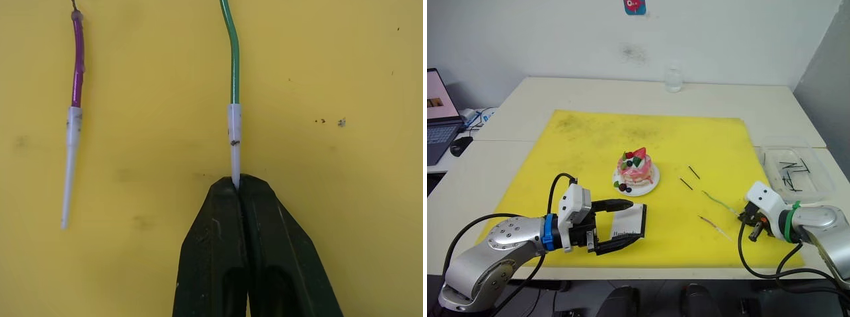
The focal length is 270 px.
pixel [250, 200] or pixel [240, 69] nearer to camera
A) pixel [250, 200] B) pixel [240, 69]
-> A) pixel [250, 200]
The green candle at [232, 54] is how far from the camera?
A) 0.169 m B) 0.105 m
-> B) 0.105 m
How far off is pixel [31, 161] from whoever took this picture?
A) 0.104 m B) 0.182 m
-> A) 0.104 m
